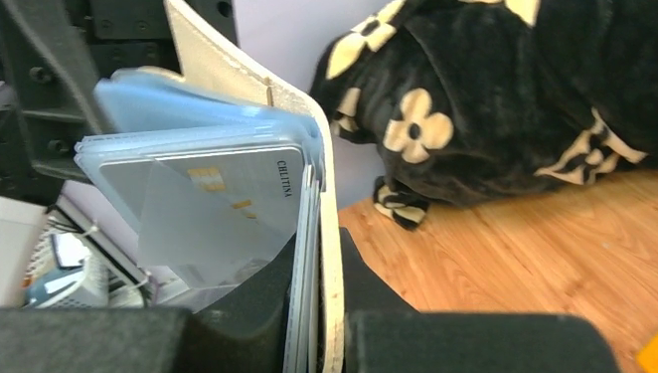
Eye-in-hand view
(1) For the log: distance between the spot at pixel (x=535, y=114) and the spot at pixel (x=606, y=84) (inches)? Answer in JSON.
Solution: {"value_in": 3.4}
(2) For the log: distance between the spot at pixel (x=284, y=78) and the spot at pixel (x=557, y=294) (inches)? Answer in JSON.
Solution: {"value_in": 18.8}
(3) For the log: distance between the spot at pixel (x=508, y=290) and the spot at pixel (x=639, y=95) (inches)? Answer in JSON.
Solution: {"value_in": 11.2}
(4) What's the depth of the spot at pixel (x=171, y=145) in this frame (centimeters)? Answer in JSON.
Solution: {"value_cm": 11.8}
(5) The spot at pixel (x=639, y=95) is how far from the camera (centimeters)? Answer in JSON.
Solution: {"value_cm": 49.2}
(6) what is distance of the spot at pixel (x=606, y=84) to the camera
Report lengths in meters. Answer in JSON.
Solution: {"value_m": 0.488}
